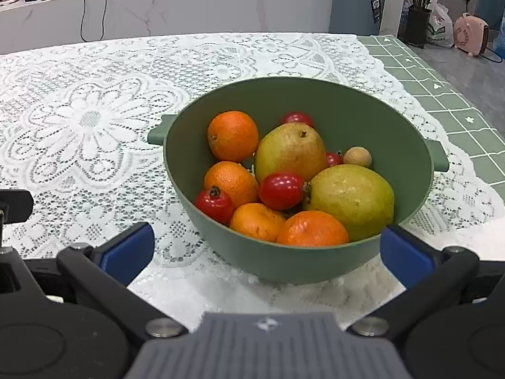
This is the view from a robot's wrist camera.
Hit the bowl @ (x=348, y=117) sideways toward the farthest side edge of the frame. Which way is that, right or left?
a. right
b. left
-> b. left
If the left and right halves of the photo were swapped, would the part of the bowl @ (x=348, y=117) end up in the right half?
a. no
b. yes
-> a. no
